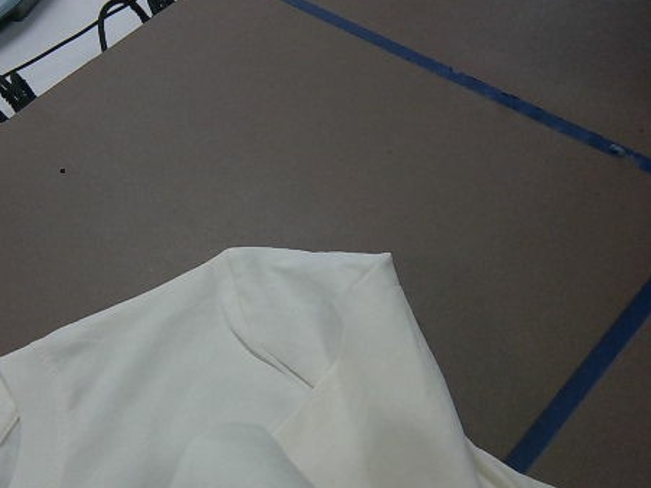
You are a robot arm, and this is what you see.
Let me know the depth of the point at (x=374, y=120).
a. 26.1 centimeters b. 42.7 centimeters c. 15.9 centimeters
b. 42.7 centimeters
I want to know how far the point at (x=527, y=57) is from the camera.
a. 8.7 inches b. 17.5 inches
b. 17.5 inches
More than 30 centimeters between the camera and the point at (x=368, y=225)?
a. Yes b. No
a. Yes
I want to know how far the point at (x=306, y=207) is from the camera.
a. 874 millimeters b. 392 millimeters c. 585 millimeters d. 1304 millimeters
b. 392 millimeters
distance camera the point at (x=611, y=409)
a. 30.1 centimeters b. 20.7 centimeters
a. 30.1 centimeters
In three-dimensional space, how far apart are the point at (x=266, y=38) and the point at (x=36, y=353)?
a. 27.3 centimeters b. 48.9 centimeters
a. 27.3 centimeters
